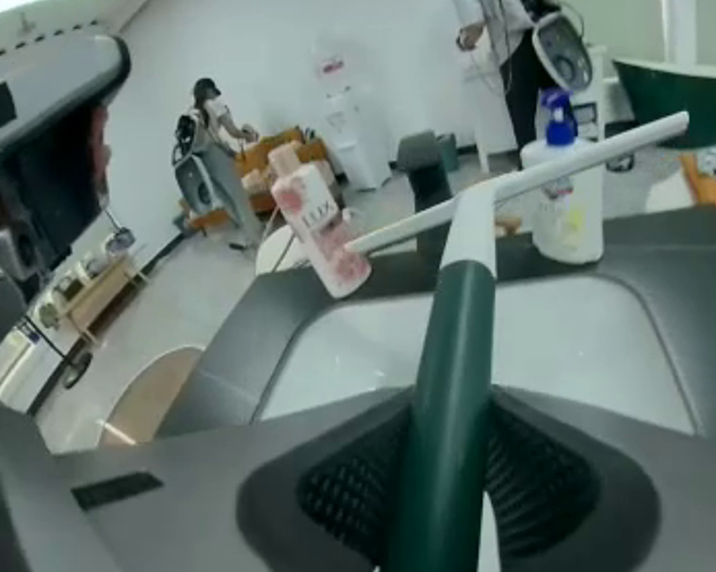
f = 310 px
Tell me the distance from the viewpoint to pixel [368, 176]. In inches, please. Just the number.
98.9
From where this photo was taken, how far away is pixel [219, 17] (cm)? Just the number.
236.2
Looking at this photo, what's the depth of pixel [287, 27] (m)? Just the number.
2.254
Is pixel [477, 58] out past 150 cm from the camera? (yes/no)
yes
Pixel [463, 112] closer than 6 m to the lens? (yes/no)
yes
